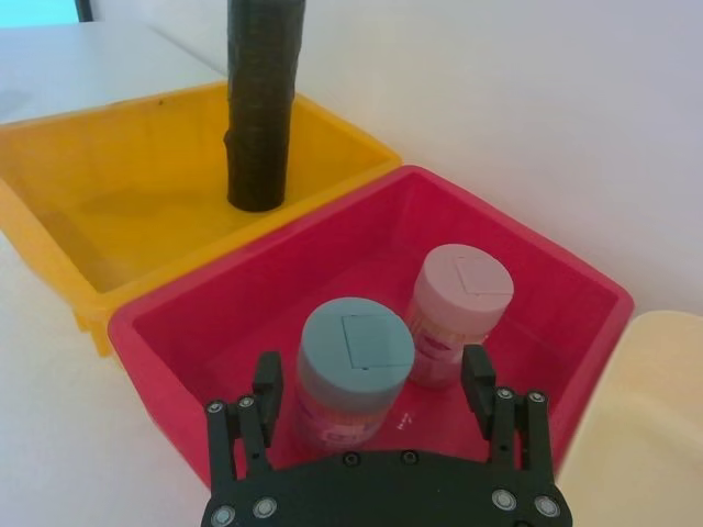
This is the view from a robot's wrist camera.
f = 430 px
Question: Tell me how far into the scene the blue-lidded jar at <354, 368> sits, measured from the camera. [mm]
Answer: Approximately 172 millimeters

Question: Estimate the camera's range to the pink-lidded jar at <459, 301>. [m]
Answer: Approximately 0.212 meters

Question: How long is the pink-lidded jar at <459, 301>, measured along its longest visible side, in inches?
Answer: Approximately 3.3 inches

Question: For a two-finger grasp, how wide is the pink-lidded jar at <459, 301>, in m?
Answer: Approximately 0.044 meters

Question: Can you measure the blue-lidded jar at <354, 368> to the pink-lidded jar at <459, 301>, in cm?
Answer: Approximately 6.9 centimeters

